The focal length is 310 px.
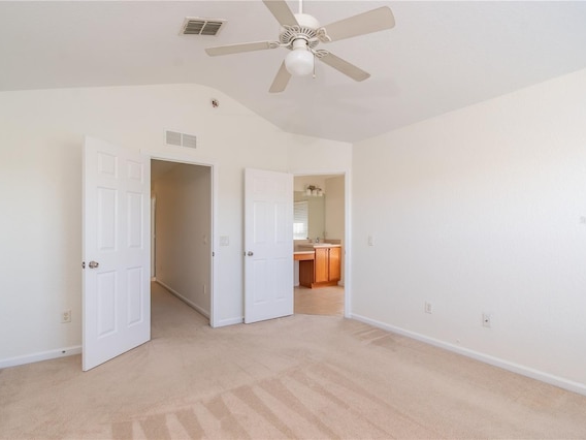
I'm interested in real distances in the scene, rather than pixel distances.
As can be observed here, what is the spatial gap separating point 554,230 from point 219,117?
3.45 m

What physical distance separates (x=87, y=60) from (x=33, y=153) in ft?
3.20

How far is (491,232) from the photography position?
111 inches

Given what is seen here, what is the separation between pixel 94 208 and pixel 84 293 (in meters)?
0.72

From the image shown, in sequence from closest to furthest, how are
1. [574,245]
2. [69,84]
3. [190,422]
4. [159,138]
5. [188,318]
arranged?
[190,422]
[574,245]
[69,84]
[159,138]
[188,318]

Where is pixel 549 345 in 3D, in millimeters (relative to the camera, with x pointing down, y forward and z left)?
(977, 2479, -1996)

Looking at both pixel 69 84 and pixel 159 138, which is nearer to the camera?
pixel 69 84

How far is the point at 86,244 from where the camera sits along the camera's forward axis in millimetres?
2590

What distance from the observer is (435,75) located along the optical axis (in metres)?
2.61

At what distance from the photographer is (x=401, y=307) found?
3.56 meters

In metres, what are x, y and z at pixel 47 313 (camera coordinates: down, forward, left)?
(0.84, 2.79, 2.22)

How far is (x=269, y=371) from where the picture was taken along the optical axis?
2.59 m

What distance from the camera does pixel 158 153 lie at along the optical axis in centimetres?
333

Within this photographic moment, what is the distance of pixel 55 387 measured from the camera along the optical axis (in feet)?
7.55

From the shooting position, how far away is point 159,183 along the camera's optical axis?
6.29 meters

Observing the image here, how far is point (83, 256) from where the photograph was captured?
2.58 meters

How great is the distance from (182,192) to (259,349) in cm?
304

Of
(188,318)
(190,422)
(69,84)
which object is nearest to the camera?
(190,422)

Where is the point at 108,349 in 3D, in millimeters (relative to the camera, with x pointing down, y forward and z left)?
(1157, 2762, 1647)

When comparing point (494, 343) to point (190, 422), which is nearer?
point (190, 422)

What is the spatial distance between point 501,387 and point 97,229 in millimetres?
3487

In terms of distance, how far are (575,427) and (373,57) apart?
281cm

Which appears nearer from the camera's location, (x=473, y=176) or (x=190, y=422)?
(x=190, y=422)
